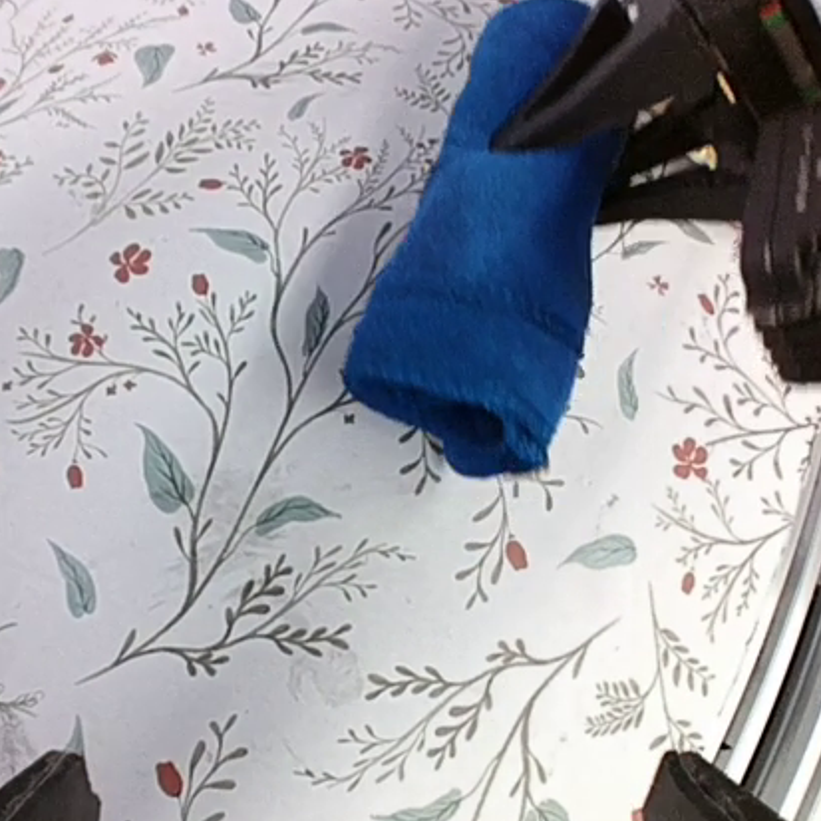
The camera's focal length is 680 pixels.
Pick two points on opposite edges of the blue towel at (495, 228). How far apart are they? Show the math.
Physical size: about 4.9 cm
Opposite edges: (420, 202), (589, 262)
Apparent size = sqrt((589 - 420)^2 + (262 - 202)^2) = 179 px
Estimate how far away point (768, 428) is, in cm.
25.8
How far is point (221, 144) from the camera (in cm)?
26.1
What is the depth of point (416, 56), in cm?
29.9
